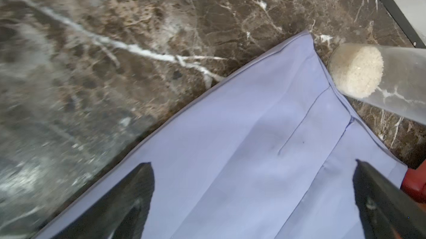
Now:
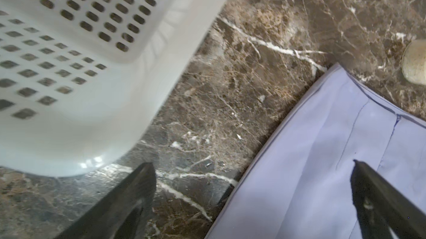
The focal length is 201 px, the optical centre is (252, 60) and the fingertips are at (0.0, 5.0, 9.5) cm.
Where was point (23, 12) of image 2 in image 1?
out of view
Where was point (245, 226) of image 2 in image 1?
out of view
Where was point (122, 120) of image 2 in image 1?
out of view
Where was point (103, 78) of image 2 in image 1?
out of view
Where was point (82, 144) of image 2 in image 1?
out of view
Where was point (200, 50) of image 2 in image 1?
[0, 55]
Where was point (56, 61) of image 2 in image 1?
out of view
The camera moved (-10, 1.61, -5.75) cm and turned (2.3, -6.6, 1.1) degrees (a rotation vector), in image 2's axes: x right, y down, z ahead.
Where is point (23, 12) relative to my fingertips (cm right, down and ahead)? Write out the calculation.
In image 1: out of view, so can't triangulate
Depth by eye ~ 16.2 cm
Right of the camera ~ -18.5 cm
Down from the camera ~ -3.7 cm
Offset = (right, down, depth) - fingertips = (-18.5, -3.7, 16.2) - (0.0, 5.0, 9.5) = (-18.5, -8.7, 6.7) cm
Between the fingers? no
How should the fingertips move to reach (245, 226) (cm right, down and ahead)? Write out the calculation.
In image 1: out of view, so can't triangulate
Depth by eye ~ 25.2 cm
Right of the camera ~ -0.8 cm
Down from the camera ~ 19.6 cm
Offset = (right, down, depth) - fingertips = (-0.8, 19.6, 25.2) - (0.0, 5.0, 9.5) = (-0.8, 14.6, 15.7) cm
Between the fingers? no
